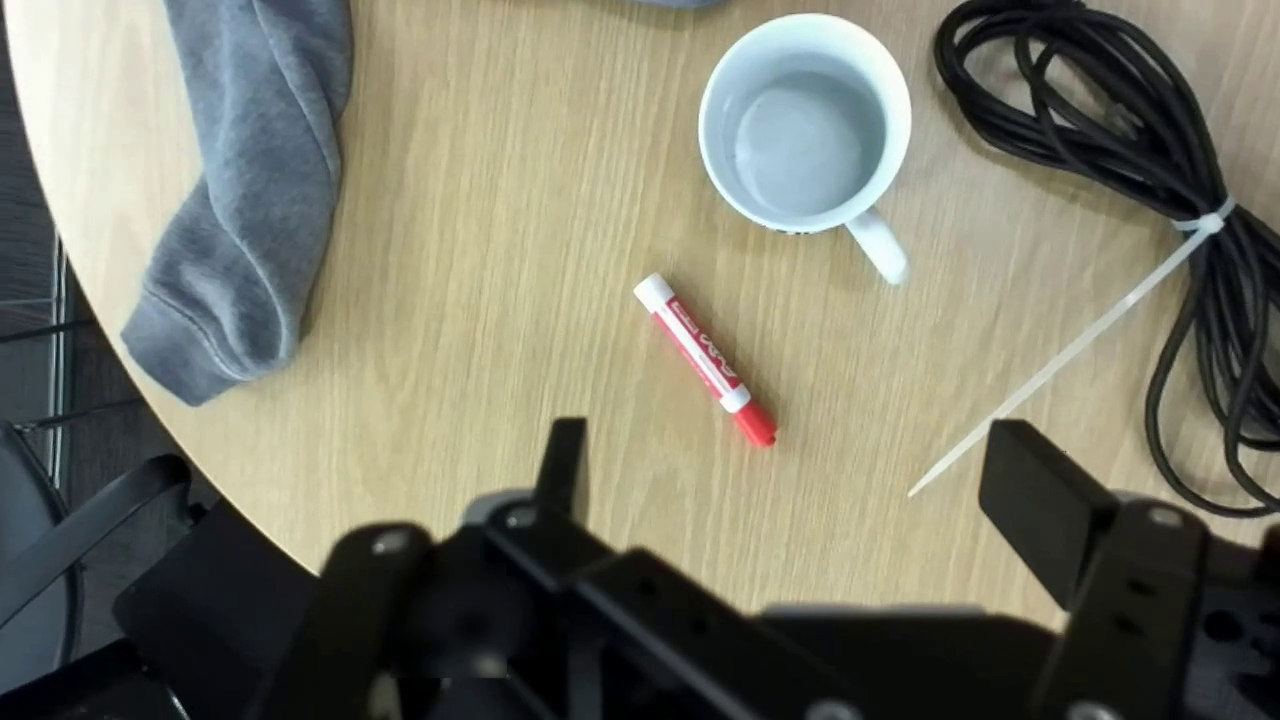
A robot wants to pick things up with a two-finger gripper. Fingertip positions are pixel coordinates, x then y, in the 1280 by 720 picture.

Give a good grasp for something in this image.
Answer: [[685, 377], [735, 340]]

